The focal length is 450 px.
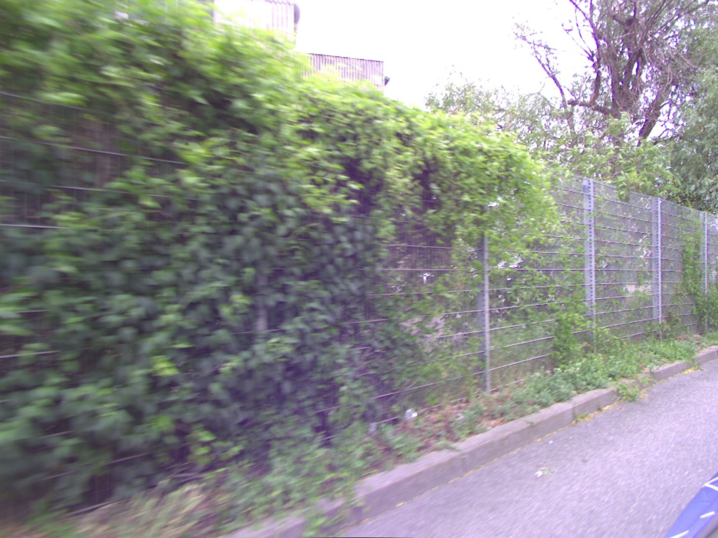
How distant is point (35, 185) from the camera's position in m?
2.27

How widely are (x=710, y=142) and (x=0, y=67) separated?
578 inches

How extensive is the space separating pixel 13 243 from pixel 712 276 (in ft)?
38.3

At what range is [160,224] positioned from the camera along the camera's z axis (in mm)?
2596

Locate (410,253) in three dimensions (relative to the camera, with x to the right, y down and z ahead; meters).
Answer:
(0.46, -0.14, 4.03)

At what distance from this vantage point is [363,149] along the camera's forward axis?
326 cm

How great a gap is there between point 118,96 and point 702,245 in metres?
10.6

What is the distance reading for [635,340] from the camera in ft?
23.6

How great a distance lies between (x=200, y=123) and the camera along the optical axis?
2.68 m

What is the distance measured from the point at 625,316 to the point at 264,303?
263 inches

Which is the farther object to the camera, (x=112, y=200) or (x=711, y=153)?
(x=711, y=153)

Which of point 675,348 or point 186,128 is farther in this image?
point 675,348

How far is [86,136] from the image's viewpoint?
7.90 feet

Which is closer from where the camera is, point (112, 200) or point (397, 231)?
point (112, 200)

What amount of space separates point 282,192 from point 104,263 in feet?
3.43

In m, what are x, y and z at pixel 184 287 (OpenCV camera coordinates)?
(-0.98, 0.10, 2.51)

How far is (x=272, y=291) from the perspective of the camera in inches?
119

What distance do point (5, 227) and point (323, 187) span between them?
6.05ft

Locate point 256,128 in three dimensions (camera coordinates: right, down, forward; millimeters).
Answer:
(-643, -847, 2779)

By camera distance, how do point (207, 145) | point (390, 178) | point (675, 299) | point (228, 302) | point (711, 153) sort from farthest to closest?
point (711, 153) > point (675, 299) > point (390, 178) > point (207, 145) > point (228, 302)

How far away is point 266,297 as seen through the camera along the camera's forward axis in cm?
284

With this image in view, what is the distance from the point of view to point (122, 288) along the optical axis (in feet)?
7.73

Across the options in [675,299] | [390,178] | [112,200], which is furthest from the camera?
[675,299]
